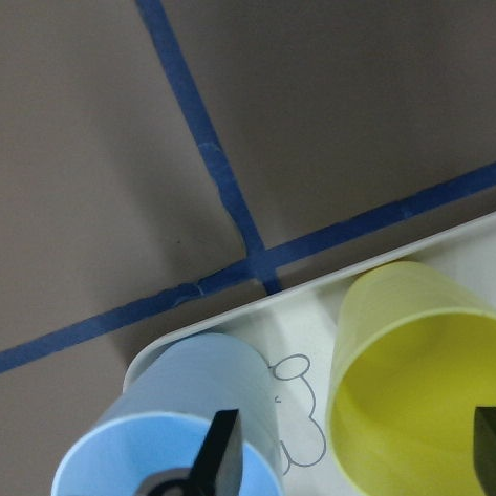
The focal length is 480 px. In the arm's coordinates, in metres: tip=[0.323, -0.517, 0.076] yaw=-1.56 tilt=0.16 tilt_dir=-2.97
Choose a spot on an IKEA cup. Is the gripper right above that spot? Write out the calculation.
IKEA cup: at (426, 353)
Going straight down, the gripper lands at: (339, 328)
Offset right in the picture ≈ 0.040 m
Offset up in the picture ≈ -0.008 m
Picture right, in the arm's axes = (cos(yaw), sin(yaw)) = (cos(-1.56), sin(-1.56)) = (0.011, -1.000)
Picture up, in the arm's axes = (-sin(yaw), cos(yaw)) = (1.000, 0.011)
Move = offset right × picture right + offset up × picture up = 0.040 × (0.011, -1.000) + (-0.008) × (1.000, 0.011) = (-0.008, -0.040) m
Goal = tip + move = (0.323, -0.517) + (-0.008, -0.040) = (0.315, -0.557) m
Distance to move = √((-0.008)² + (-0.040)²) = 0.041 m
Lined up (within 0.02 m)? 0.041 ≥ 0.02, so no
